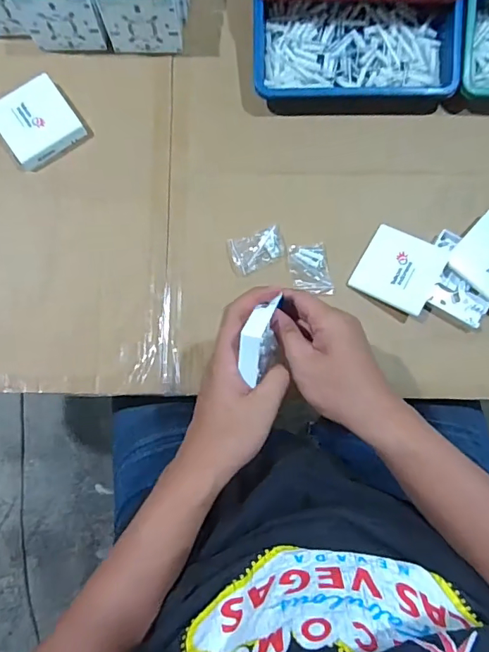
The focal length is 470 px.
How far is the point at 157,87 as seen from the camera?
0.583 metres

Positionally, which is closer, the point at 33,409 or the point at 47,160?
the point at 47,160

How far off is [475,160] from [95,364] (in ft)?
1.694

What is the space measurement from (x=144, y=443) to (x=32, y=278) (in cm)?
24.4

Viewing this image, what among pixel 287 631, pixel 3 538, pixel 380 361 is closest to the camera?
pixel 287 631

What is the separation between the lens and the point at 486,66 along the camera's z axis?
0.558 meters

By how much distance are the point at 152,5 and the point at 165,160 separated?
0.531 feet

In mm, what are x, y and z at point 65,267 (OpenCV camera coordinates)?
(-221, -71, 576)

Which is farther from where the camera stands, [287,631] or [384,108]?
[384,108]

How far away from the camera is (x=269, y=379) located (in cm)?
38.7

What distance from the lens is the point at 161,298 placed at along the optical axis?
545 millimetres

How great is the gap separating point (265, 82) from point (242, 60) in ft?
0.218

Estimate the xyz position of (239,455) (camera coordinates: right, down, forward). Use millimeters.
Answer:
(-4, 106, 378)

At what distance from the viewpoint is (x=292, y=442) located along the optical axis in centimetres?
43.0

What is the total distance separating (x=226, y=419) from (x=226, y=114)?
389 millimetres

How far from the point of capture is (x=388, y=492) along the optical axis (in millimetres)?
404

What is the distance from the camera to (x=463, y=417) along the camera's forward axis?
52.1 centimetres

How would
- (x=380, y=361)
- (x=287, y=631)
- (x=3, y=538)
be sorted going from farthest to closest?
1. (x=3, y=538)
2. (x=380, y=361)
3. (x=287, y=631)

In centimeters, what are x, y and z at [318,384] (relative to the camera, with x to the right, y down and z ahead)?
(6.0, 4.7, 37.7)

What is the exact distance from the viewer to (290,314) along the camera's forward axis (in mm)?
424

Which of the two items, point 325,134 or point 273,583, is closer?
point 273,583

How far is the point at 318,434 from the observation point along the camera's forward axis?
0.437 metres

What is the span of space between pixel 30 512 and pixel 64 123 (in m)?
1.040
